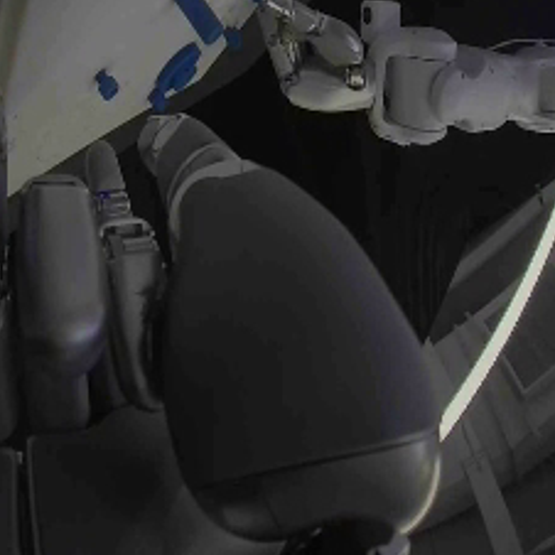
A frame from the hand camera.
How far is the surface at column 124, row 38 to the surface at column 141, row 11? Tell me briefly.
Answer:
Just about 1.9 cm.
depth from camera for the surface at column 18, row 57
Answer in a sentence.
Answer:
The camera is 9.6 cm from the surface at column 18, row 57.
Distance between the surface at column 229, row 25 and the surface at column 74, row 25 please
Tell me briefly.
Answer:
Somewhere around 27.9 cm.
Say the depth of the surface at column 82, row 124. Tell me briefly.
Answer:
Estimated at 22.7 cm.
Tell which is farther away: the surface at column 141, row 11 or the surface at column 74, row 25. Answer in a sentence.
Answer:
The surface at column 141, row 11 is further away.
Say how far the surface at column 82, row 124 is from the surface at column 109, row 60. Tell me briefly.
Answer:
Close to 7.7 cm.
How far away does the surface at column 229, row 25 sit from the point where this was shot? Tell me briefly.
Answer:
Maybe 34.9 cm.
